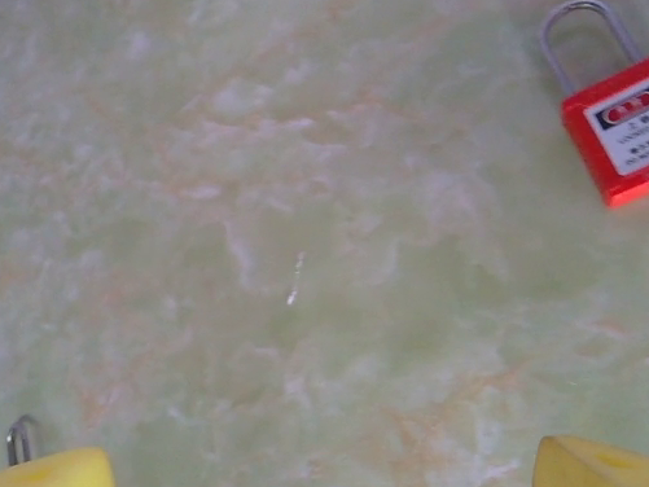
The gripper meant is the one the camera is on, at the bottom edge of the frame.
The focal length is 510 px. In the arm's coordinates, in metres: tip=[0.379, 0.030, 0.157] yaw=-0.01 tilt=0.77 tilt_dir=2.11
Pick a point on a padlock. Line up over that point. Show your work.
Padlock: pixel (641, 135)
Where the gripper would land: (471, 408)
Gap right in the picture ≈ 0.074 m
Gap up in the picture ≈ 0.101 m
Picture right, in the arm's axes = (cos(yaw), sin(yaw)) = (cos(-0.01), sin(-0.01)) = (1.000, -0.010)
Picture up, in the arm's axes = (-sin(yaw), cos(yaw)) = (0.010, 1.000)
Move = gap right · picture right + gap up · picture up = 0.074 · (1.000, -0.010) + 0.101 · (0.010, 1.000) = (0.075, 0.100) m
Target = tip + move = (0.379, 0.030) + (0.075, 0.100) = (0.454, 0.130) m
Distance to move = √(0.075² + 0.100²) = 0.125 m
Lined up before the move (within 0.02 m)? 0.125 ≥ 0.02, so no
